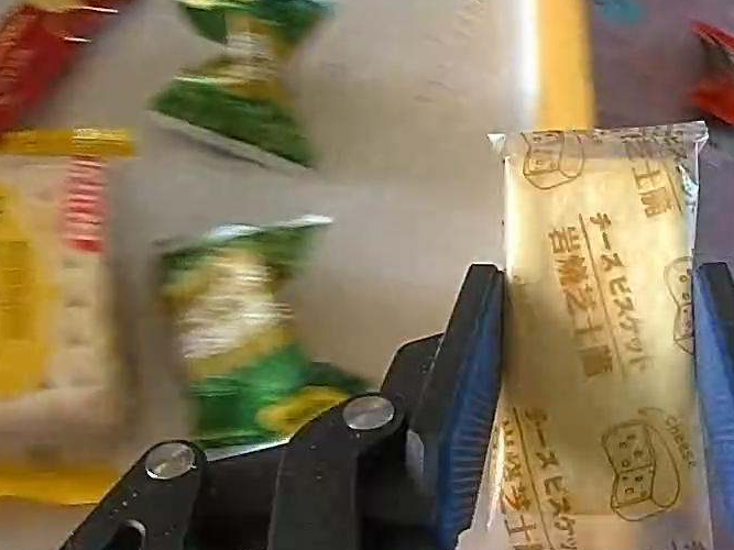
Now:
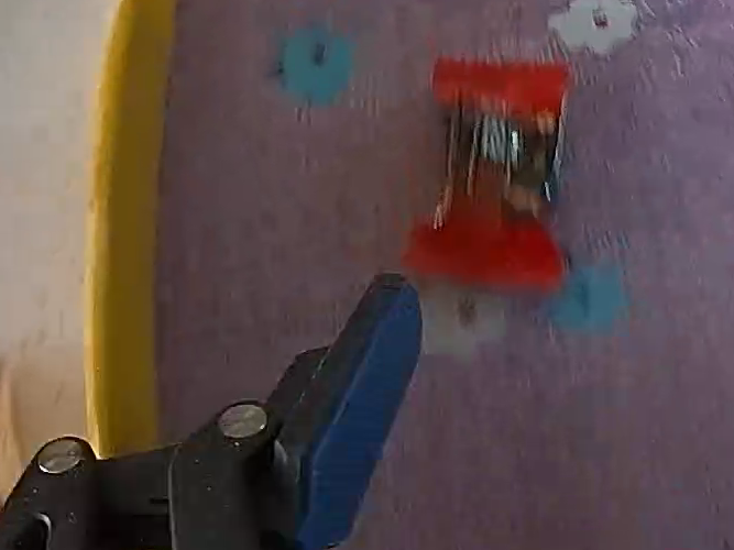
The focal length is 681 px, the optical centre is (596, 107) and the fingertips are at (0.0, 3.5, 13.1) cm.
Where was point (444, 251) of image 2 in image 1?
[715, 105]
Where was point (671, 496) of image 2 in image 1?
out of view
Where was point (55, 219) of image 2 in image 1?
[450, 25]
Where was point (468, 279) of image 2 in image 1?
[722, 126]
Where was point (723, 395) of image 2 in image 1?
out of view
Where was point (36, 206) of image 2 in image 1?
[432, 13]
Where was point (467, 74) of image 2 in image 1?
[713, 33]
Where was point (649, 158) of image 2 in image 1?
out of view
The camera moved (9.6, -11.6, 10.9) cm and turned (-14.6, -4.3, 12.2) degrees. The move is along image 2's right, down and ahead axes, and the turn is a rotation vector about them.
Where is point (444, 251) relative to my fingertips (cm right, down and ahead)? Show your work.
Match in image 1: (715, 105)
Lens distortion: small
Without the rotation = (715, 105) rotated by (14.6, 4.3, -12.2) degrees = (752, -106)
Shift in y = -106 - 251 = -357 px
Pixels from centre = -106 - 107 = -213 px
Depth = (focal length * move down - pixels from centre * move ahead) / shift = (681 * (-11.6) - (-213) * 10.9) / (-357) = (-7899.6 - (-2321.7)) / (-357) = -5577.9 / (-357) = 15.6 cm
Right of the camera ~ -3.6 cm
Down from the camera ~ 3.4 cm
From the fingertips = (right, down, depth) - fingertips = (-3.6, 3.4, 15.6) - (0.0, 3.5, 13.1) = (-3.6, -0.1, 2.5) cm
Between the fingers? no
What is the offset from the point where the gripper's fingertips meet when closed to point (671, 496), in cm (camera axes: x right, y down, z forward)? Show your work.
Match in image 1: out of view, so can't triangulate
Depth by eye ~ 14.4 cm
Right of the camera ~ 1.8 cm
Down from the camera ~ 9.4 cm
From the fingertips = (right, down, depth) - fingertips = (1.8, 9.4, 14.4) - (0.0, 3.5, 13.1) = (1.8, 5.9, 1.3) cm
Between the fingers? no
